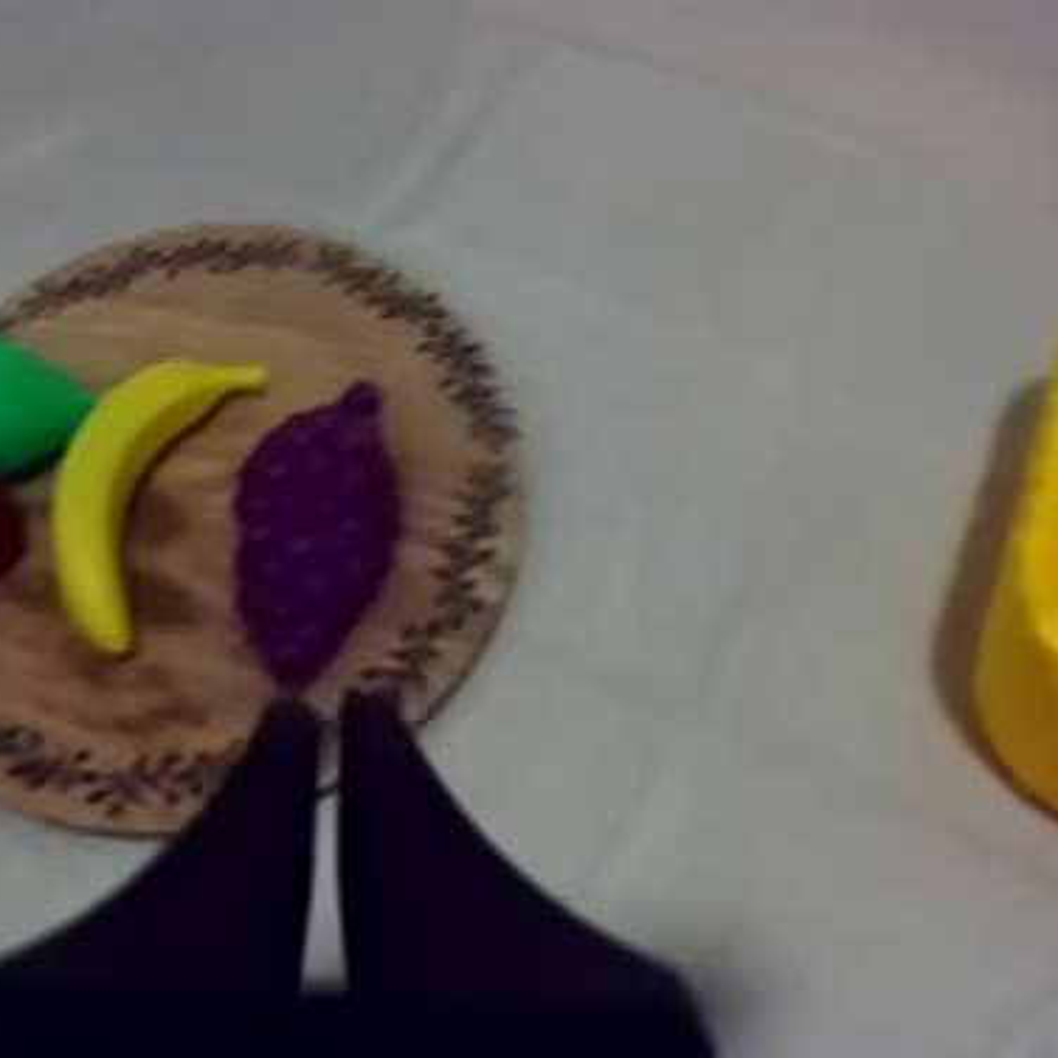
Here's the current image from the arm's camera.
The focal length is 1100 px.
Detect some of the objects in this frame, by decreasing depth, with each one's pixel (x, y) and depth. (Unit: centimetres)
1. yellow toy banana: [139, 417]; 46.1 cm
2. purple toy grapes: [316, 507]; 41.3 cm

